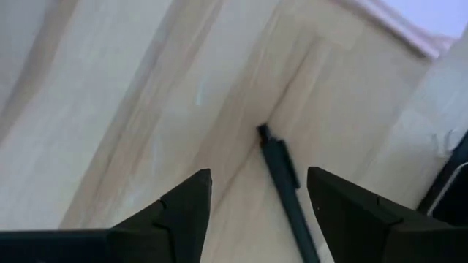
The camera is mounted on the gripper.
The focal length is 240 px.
The horizontal offset in the image from the tool tip to the black pen @ (284, 185) is 1.7 cm right.
Along the tool axis, the black pen @ (284, 185) sits beyond the tool tip by 2.0 cm.
